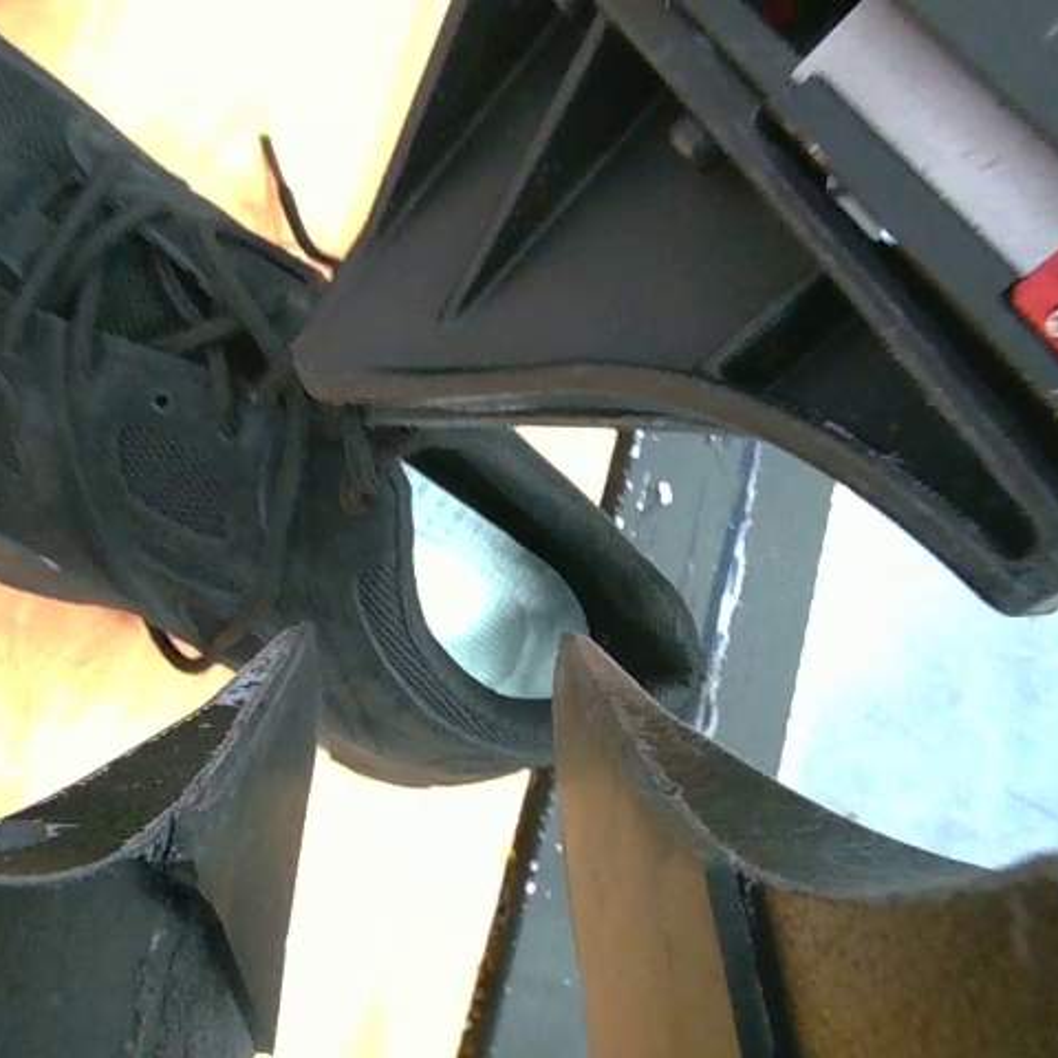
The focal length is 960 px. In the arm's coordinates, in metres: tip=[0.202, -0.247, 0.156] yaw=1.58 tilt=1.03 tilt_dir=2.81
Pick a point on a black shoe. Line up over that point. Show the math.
Black shoe: at (3, 320)
Where the gripper would land: (186, 616)
Error right in the image ≈ -0.057 m
Error up in the image ≈ 0.063 m
Image right, in the arm's axes = (cos(yaw), sin(yaw)) = (cos(1.58), sin(1.58)) = (-0.009, 1.000)
Image up, in the arm's axes = (-sin(yaw), cos(yaw)) = (-1.000, -0.009)
Move = error right * image right + error up * image up = -0.057 * (-0.009, 1.000) + 0.063 * (-1.000, -0.009) = (-0.062, -0.058) m
New position = tip + move = (0.202, -0.247) + (-0.062, -0.058) = (0.140, -0.305) m
Length of the move = sqrt((-0.062)^2 + (-0.058)^2) = 0.085 m
Lined up before moving (within 0.02 m)? 0.085 >= 0.02, so no
